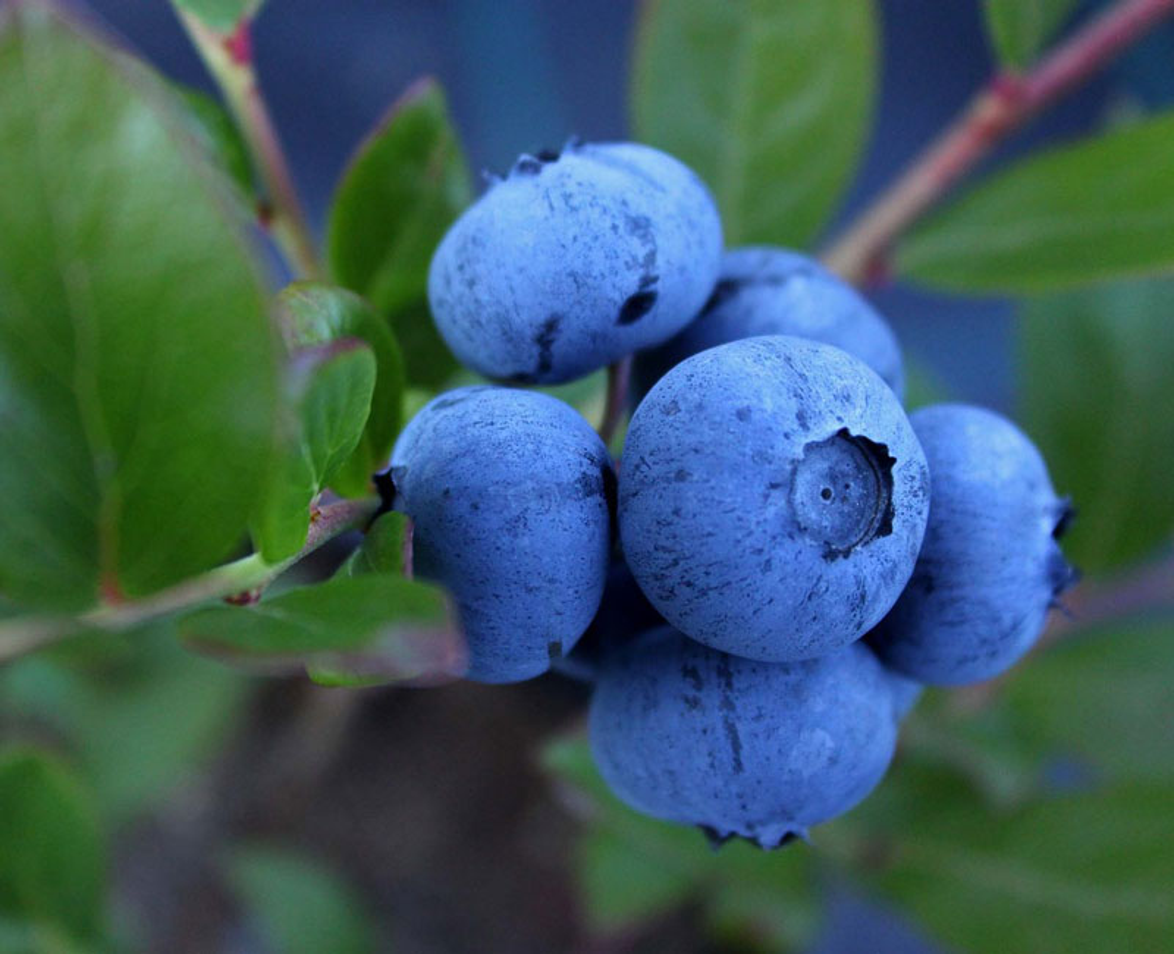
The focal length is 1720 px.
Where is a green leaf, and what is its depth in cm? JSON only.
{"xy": [401, 220], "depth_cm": 10.4}
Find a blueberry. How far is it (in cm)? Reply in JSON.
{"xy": [772, 496], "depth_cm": 7.4}
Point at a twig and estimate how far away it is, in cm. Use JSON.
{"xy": [259, 137], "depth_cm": 10.5}
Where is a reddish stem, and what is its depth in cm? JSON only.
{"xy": [615, 398], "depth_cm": 9.3}
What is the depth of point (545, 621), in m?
0.08
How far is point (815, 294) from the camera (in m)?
0.09
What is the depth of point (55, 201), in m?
0.07
